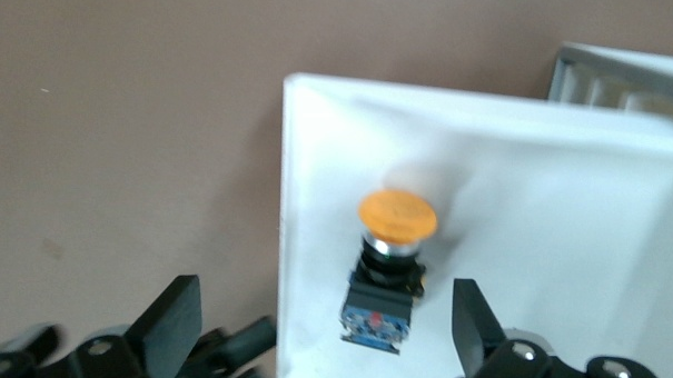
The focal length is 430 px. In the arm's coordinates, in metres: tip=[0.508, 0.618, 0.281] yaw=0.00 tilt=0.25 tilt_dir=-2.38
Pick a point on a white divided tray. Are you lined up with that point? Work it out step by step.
White divided tray: at (572, 208)
Spot straight below the gripper: (357, 215)
Gap right in the image: about 0.104 m
Gap up in the image: about 0.007 m
Image right, in the arm's axes = (cos(yaw), sin(yaw)) = (cos(0.00), sin(0.00)) = (1.000, 0.000)
Image up, in the arm's axes = (-sin(yaw), cos(yaw)) = (0.000, 1.000)
Move = gap right * image right + gap up * image up = 0.104 * (1.000, 0.000) + 0.007 * (0.000, 1.000) = (0.104, 0.007) m
New position = tip + move = (0.508, 0.618) + (0.104, 0.007) = (0.612, 0.625) m
Length of the move = sqrt(0.104^2 + 0.007^2) = 0.104 m
Lined up (within 0.02 m)? 0.104 >= 0.02, so no
